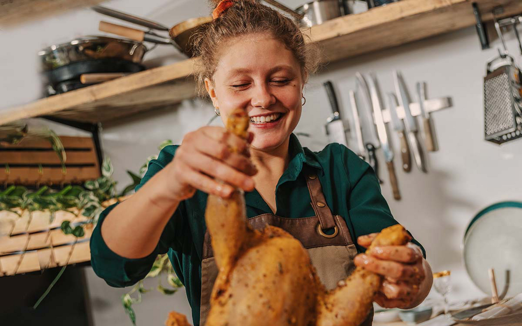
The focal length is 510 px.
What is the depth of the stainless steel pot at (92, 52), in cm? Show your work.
Opposite edges: (38, 56), (145, 46)
Real size across the view ≈ 39.1 cm
Apparent size = √((145 - 38)² + (56 - 46)²) = 107 px
Distance from the camera = focal length × real size / apparent size = 510 × 39.1 / 107 = 186.4 cm
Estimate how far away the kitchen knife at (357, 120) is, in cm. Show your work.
Opposite edges: (350, 90), (364, 159)
Real size across the view ≈ 26.2 cm
Apparent size = √((364 - 350)² + (159 - 90)²) = 70 px
Distance from the camera = focal length × real size / apparent size = 510 × 26.2 / 70 = 190.9 cm
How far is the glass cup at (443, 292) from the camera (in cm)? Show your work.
Opposite edges: (445, 270), (445, 313)
Real size across the view ≈ 13.9 cm
Apparent size = 313 - 270 = 43 px
Distance from the camera = focal length × real size / apparent size = 510 × 13.9 / 43 = 164.9 cm
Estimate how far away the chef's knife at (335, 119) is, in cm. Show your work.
Opposite edges: (330, 81), (333, 142)
Real size across the view ≈ 23.3 cm
Apparent size = √((333 - 330)² + (142 - 81)²) = 61 px
Distance from the camera = focal length × real size / apparent size = 510 × 23.3 / 61 = 194.8 cm
